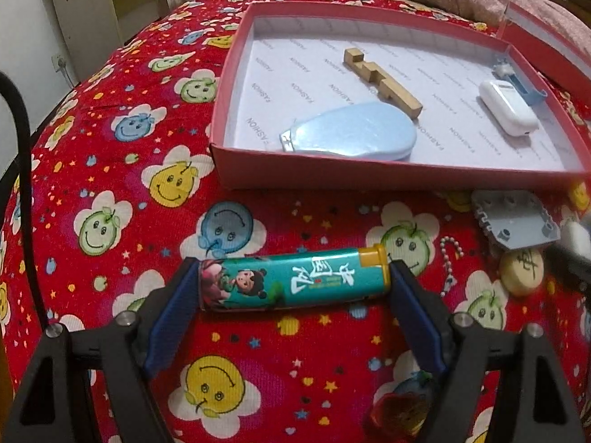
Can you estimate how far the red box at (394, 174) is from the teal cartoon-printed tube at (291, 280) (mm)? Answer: 64 millimeters
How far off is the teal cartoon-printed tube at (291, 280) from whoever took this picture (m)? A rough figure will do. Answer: 0.11 meters
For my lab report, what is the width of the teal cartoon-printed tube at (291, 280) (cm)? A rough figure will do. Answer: 2 centimeters
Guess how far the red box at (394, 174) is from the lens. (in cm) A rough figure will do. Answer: 12 centimeters
